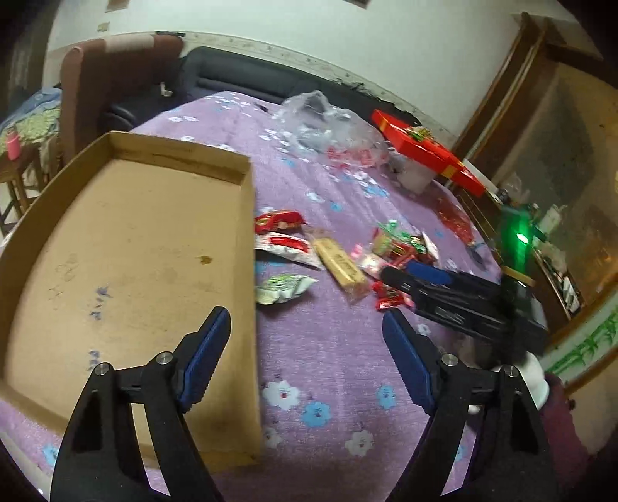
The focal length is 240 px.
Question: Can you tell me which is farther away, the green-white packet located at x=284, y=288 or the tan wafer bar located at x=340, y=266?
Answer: Farther: the tan wafer bar

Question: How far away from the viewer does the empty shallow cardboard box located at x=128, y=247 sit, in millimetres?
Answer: 161 mm.

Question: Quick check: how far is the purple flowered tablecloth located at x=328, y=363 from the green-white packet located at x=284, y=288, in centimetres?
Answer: Straight line: 7.5 cm.

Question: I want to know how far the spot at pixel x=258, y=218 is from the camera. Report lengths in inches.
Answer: 10.0 in or so.

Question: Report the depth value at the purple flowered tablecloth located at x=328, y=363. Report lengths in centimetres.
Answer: That's 18.2 cm.

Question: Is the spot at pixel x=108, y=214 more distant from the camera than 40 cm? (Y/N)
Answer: N

